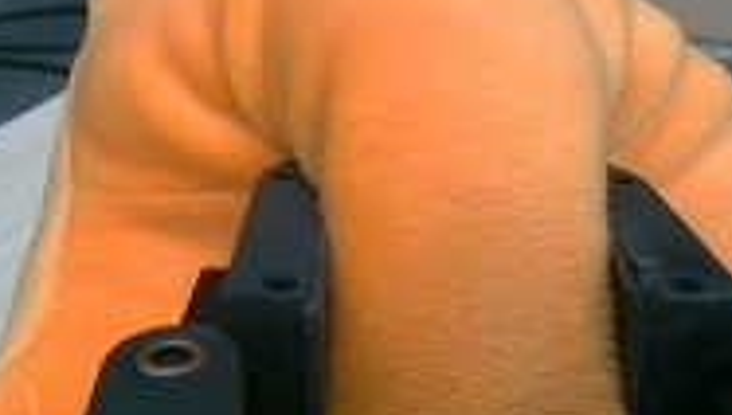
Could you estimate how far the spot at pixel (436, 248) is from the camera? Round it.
0.08 meters
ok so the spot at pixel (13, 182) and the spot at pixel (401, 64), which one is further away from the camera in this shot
the spot at pixel (13, 182)
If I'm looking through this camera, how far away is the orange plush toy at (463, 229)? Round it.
0.08 meters
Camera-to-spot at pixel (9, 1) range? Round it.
1.62 meters
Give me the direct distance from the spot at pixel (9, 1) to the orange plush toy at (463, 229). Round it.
1.73 meters
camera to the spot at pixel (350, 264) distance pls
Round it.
0.09 meters
